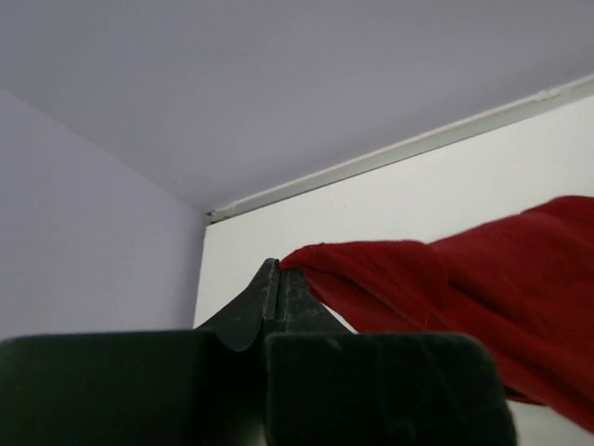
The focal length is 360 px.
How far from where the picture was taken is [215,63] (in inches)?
18.19

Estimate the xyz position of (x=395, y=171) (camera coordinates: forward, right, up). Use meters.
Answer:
(0.555, 0.147, 0.087)

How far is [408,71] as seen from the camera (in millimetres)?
468

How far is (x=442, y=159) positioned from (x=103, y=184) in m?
0.530

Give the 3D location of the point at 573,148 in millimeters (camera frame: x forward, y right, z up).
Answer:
(433, 330, 96)

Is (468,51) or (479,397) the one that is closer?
(479,397)

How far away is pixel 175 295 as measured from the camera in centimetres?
66.4

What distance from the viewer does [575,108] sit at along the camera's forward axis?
1.491 feet

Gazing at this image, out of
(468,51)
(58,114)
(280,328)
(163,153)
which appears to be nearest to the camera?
(280,328)

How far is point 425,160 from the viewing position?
53.6 cm

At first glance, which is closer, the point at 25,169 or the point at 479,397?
the point at 479,397

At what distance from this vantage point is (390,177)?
55.6 cm

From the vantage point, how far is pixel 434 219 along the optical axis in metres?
0.485

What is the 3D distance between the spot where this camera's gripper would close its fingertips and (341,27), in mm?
371

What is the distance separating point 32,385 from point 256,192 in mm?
686

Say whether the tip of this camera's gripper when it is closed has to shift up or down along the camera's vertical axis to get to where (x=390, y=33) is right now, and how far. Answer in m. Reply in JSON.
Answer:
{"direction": "up", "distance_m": 0.245}

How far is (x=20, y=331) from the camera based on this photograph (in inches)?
17.34

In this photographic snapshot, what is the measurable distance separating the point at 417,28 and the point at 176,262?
0.543m

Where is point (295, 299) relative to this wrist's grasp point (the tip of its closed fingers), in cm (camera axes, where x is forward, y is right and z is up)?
(-4.9, 0.5, -0.4)

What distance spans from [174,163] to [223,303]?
258 mm

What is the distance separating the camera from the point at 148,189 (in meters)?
0.667

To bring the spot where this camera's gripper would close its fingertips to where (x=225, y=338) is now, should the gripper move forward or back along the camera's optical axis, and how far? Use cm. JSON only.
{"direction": "back", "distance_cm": 7.6}

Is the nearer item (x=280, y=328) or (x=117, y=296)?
(x=280, y=328)

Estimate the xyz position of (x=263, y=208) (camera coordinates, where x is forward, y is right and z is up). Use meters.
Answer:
(0.677, -0.068, 0.037)

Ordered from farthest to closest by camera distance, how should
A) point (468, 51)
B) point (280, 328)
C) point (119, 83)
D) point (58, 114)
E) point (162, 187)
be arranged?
point (162, 187)
point (58, 114)
point (119, 83)
point (468, 51)
point (280, 328)

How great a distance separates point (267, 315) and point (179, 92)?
19.25 inches

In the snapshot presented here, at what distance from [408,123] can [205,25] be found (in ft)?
1.024
